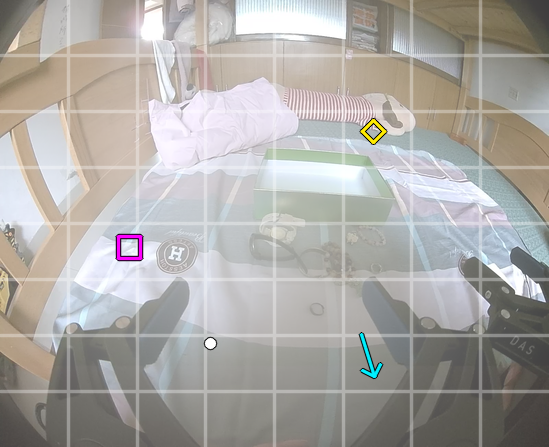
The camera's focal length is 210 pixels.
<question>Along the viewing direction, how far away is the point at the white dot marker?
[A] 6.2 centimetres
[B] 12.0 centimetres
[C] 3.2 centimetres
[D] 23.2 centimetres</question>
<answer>D</answer>
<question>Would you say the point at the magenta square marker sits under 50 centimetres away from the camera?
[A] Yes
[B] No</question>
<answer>A</answer>
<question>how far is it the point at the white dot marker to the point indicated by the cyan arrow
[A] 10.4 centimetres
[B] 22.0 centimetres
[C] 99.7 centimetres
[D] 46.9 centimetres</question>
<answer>B</answer>
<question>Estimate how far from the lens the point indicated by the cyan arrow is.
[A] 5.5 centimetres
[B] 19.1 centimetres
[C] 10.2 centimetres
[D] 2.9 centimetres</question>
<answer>B</answer>
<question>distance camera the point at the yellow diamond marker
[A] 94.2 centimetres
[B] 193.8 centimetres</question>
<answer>A</answer>
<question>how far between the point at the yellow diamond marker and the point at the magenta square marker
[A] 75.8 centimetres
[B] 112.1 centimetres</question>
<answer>B</answer>
